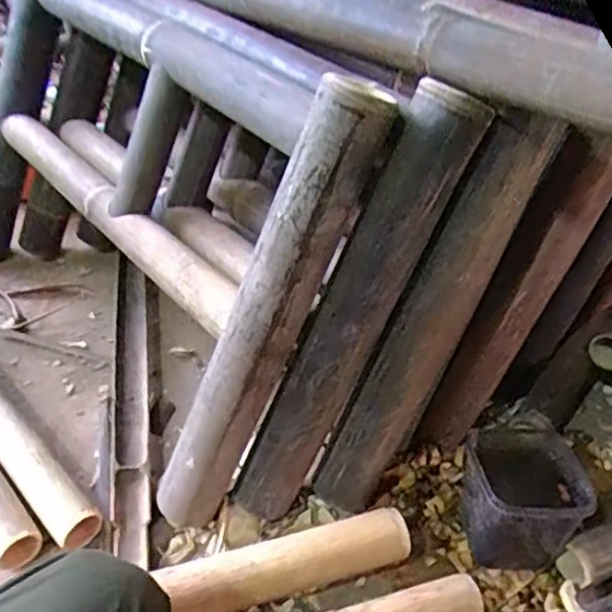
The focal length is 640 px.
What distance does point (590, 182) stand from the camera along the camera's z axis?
0.655m

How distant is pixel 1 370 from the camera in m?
0.867

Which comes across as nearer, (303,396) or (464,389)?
(303,396)

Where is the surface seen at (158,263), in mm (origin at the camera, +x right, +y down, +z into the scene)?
(-164, -48, 711)

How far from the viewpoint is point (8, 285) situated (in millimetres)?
993

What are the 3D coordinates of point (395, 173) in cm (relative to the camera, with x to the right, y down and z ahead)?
(8.1, -12.0, 57.5)

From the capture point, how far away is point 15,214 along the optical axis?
1023 mm

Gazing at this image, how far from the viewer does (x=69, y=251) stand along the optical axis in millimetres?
1078

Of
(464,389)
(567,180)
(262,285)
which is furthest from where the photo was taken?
(464,389)

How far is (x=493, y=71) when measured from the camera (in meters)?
0.515

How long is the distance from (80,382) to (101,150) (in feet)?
1.081

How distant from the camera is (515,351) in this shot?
0.768 meters

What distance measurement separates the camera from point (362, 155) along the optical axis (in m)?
0.557

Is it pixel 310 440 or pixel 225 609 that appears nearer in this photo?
pixel 225 609

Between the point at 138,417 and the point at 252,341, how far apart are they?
275mm

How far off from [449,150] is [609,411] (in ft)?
1.797

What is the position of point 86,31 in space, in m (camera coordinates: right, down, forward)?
(-0.293, -0.365, 0.848)

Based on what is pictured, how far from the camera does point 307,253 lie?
0.586m

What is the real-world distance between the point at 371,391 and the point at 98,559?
33.3 centimetres

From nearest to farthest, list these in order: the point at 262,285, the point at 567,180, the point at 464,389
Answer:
the point at 262,285 → the point at 567,180 → the point at 464,389

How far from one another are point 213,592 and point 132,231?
0.400 m

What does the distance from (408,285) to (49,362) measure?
536 mm

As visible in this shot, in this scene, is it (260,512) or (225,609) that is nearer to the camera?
(225,609)
